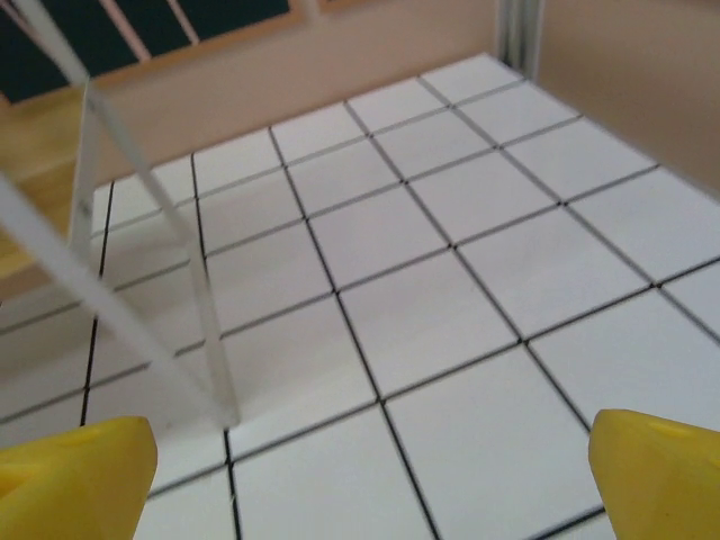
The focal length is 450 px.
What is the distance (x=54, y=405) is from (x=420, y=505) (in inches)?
10.81

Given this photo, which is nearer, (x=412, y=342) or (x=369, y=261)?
(x=412, y=342)

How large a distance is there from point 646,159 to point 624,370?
0.716 feet

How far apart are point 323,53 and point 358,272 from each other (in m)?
0.310

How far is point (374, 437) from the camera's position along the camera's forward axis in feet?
0.867

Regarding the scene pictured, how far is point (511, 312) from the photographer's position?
305mm

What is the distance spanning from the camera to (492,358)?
11.19 inches

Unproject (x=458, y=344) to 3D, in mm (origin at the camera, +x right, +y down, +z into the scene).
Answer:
(66, 47, 296)

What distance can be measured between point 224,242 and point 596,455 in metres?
0.375

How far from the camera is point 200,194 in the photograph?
0.479 meters

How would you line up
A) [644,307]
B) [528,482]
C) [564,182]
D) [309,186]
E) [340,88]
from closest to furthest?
[528,482] < [644,307] < [564,182] < [309,186] < [340,88]

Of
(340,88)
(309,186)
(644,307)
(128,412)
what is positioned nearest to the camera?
(644,307)

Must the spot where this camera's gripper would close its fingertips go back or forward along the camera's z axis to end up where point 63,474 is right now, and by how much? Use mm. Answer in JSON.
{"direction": "back", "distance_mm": 25}

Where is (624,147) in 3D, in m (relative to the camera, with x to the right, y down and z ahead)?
(0.239, -0.114, 0.398)

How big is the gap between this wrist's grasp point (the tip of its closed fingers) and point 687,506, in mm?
54

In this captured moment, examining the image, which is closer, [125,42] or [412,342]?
[412,342]

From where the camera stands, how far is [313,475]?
0.256 metres

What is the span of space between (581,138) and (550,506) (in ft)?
1.096

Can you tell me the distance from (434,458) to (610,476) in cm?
17.7

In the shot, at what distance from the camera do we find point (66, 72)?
11.49 inches

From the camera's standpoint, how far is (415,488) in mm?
241

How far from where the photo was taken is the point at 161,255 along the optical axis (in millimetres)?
420

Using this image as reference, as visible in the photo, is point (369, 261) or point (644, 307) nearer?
point (644, 307)

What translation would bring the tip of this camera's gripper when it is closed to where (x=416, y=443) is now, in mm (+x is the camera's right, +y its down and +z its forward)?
(31, 64, 164)

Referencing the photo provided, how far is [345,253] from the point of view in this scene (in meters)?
0.375

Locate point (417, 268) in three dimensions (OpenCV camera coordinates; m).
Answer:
(0.045, -0.005, 0.348)

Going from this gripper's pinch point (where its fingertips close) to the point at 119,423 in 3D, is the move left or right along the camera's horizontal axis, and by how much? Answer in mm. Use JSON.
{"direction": "left", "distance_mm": 48}
